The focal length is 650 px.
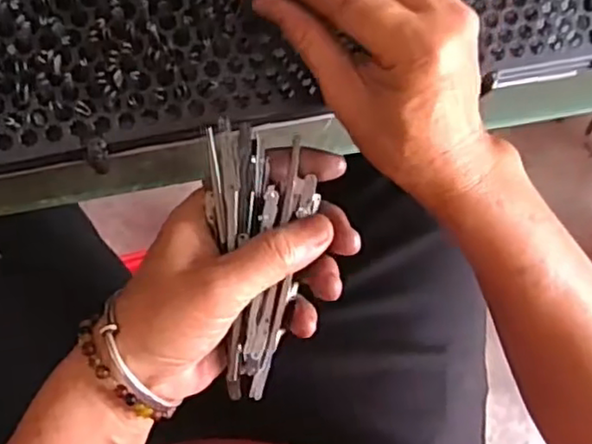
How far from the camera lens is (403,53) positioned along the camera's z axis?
265 millimetres

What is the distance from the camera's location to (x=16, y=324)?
48.9cm

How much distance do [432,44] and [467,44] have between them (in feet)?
0.07

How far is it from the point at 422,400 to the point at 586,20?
0.856 ft

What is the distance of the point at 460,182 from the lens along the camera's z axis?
30.5 centimetres

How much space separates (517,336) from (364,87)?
0.15 metres

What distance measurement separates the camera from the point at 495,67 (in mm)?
365

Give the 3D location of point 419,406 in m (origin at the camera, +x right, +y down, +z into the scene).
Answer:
(0.085, 0.130, 0.460)

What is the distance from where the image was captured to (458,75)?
10.93 inches

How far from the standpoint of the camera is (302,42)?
29.3 centimetres

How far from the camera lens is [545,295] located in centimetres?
31.6

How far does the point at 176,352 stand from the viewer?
0.897ft

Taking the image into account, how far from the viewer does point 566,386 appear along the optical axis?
1.105ft

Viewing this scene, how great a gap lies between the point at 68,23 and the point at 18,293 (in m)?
0.26

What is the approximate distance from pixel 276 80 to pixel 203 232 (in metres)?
0.09

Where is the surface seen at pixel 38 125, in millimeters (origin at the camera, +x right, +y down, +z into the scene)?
(-124, -46, 307)

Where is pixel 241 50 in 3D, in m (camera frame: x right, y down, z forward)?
(-0.028, -0.086, 0.330)
